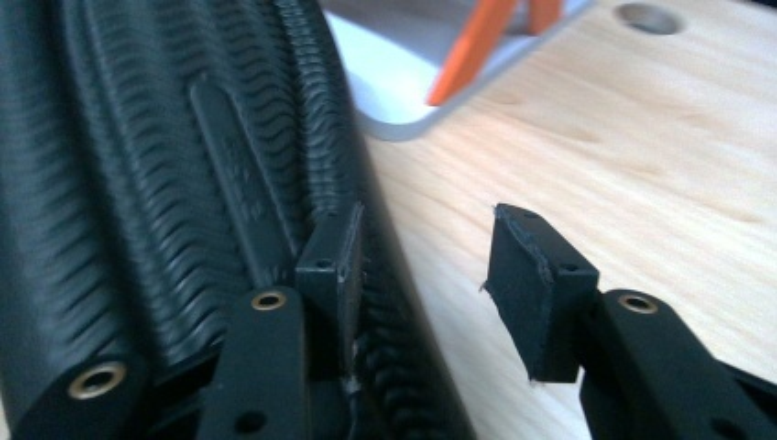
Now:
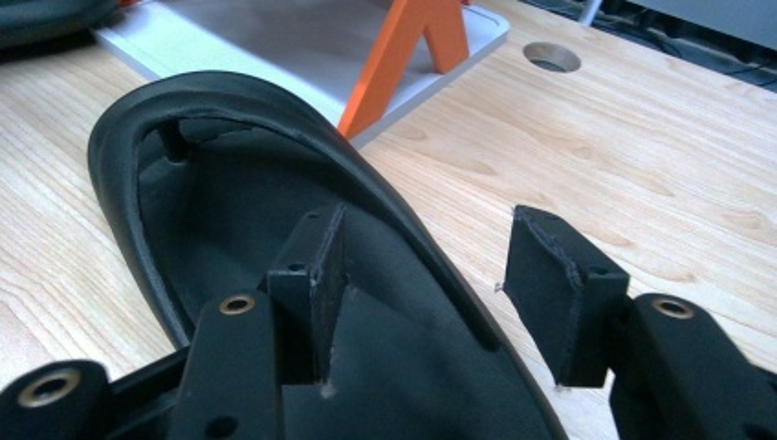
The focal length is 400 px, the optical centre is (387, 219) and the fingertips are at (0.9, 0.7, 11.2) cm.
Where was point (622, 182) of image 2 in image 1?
[740, 153]
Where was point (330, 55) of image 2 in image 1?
[418, 17]
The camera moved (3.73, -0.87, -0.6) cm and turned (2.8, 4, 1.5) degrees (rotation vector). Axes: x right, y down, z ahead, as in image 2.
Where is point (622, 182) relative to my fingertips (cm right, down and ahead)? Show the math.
In image 1: (740, 153)
Lens distortion: small
With the camera's turn undone = (740, 153) rotated by (-2.8, -4, -1.5) degrees = (689, 168)
Parallax in x = 689 - 622 = 67 px
Pixels from centre = 689 - 387 = 302 px
Depth = (focal length * move right - pixels from centre * move ahead) / parallax = (400 * 3.73 - 302 * (-0.6)) / 67 = (1492 - (-181.2)) / 67 = 1673.2 / 67 = 25.0 cm
Right of the camera = (x - centre x) * depth / focal length = (622 - 387) * 25.0 / 400 = 14.7 cm
Down from the camera = (y - centre y) * depth / focal length = (182 - 219) * 25.0 / 400 = -2.3 cm
Offset = (right, down, depth) - fingertips = (14.7, -2.3, 25.0) - (0.9, 0.7, 11.2) = (13.8, -3.0, 13.8) cm
Would the fingertips close on that exact spot? no
